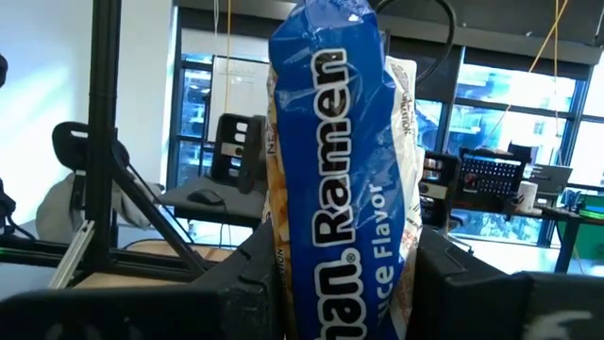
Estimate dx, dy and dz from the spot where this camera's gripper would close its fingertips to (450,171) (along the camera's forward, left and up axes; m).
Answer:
(0.121, -0.097, 0.018)

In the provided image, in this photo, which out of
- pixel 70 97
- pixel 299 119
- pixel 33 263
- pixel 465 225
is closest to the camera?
pixel 299 119

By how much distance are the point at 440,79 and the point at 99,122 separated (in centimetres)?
362.4

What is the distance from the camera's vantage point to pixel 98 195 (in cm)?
60.9

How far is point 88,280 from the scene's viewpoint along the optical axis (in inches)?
23.46

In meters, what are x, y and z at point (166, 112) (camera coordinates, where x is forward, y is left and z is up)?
(3.391, 1.572, 0.638)

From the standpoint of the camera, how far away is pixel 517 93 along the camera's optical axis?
351.7cm

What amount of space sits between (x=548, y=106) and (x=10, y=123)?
17.371ft

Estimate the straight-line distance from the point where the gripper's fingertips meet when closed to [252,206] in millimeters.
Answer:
900

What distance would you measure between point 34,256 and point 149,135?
2.989 metres

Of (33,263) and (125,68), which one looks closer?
(33,263)

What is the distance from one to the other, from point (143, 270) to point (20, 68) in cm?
282.9

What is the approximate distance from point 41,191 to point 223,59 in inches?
81.77

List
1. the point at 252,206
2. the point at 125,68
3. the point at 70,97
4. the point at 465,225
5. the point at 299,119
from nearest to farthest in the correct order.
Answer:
1. the point at 299,119
2. the point at 252,206
3. the point at 70,97
4. the point at 125,68
5. the point at 465,225

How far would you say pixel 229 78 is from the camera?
3.236 m

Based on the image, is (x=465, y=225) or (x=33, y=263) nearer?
(x=33, y=263)

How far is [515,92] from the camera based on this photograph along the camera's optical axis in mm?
3516

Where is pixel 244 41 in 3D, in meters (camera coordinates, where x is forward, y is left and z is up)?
(3.370, 0.696, 1.426)

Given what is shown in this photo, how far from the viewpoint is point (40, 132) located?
8.639ft

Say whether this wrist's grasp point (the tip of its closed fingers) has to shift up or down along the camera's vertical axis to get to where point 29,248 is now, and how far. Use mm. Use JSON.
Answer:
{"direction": "down", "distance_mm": 150}

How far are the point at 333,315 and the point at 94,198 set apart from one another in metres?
0.692

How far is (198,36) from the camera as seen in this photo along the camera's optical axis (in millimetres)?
3420

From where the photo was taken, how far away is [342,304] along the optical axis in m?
0.070

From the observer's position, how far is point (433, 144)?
141.80 inches

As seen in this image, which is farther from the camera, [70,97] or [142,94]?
[142,94]

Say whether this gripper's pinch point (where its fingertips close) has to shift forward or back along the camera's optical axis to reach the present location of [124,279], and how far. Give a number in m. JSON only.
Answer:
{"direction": "forward", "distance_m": 0.507}

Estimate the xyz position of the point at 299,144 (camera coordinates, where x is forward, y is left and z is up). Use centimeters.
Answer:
(6.7, 0.2, 0.6)
